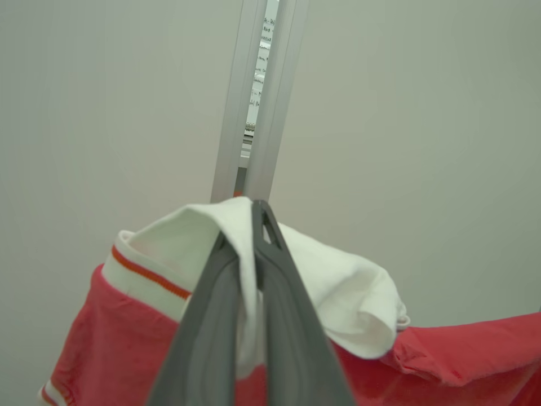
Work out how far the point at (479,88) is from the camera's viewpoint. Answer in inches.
Looks like 19.9 inches.
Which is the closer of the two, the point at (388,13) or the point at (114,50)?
the point at (114,50)
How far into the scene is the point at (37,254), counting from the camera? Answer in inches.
The camera is 10.9 inches from the point at (37,254).
